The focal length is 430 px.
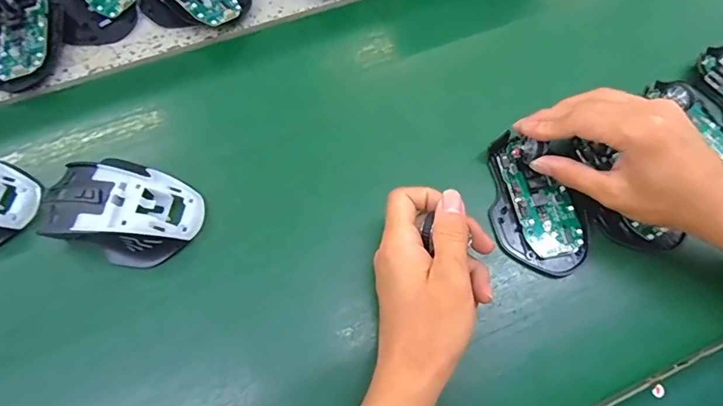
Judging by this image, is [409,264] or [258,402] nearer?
[409,264]

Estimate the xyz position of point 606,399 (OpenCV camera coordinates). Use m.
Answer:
(0.168, 0.135, 0.302)

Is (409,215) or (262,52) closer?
(409,215)

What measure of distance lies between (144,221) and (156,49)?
182 millimetres

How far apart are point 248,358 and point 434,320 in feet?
0.471

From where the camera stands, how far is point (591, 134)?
0.291 meters

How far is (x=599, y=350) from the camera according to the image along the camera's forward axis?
311mm

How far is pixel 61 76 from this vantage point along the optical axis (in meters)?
0.385

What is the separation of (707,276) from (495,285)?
0.168m

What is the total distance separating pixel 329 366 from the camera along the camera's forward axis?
325mm

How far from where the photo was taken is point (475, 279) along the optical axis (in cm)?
29.2

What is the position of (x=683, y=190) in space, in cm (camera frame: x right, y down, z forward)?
(20.1, -0.8, 27.2)

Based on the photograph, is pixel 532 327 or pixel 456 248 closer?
pixel 456 248

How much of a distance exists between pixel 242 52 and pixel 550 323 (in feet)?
1.155

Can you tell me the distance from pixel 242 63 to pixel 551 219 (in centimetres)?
30.5

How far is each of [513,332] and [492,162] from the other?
135 mm

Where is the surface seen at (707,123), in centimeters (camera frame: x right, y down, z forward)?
(29.9, -6.9, 37.6)

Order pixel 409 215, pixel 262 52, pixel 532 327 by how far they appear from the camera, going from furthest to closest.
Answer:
pixel 262 52, pixel 532 327, pixel 409 215

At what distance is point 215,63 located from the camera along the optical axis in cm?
39.9

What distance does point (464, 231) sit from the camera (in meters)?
0.265

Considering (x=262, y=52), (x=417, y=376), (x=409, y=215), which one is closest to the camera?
(x=417, y=376)

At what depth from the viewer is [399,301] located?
0.837 feet

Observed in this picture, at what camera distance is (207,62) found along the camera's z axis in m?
0.398
